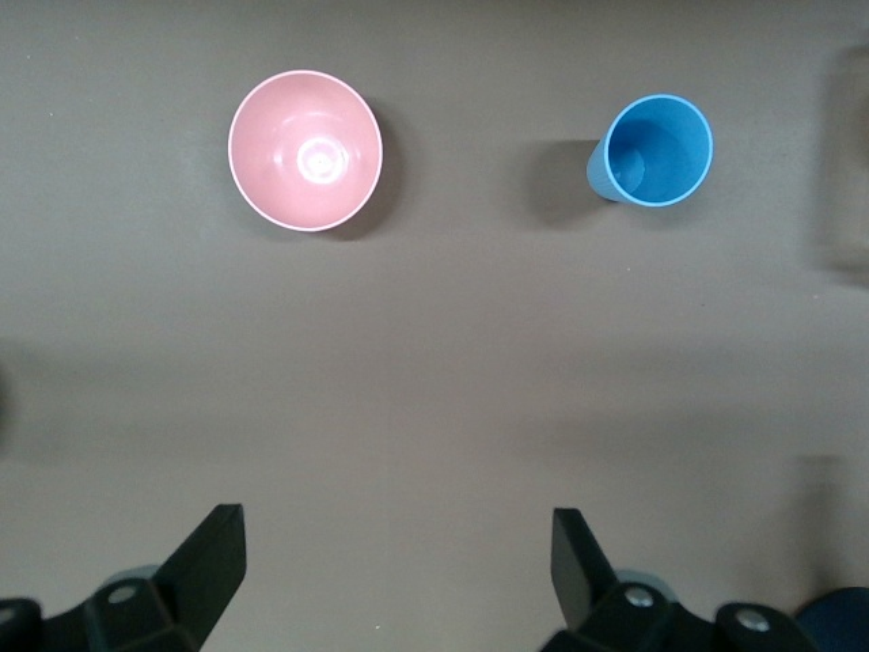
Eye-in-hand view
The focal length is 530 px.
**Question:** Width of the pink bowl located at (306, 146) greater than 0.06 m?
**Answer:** yep

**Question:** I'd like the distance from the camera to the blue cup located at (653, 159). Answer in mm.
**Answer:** Maybe 478 mm.

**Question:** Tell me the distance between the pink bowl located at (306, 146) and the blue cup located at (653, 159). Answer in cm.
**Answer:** Roughly 32.5 cm.

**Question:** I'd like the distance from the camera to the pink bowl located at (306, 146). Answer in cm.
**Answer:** The camera is 50.2 cm from the pink bowl located at (306, 146).

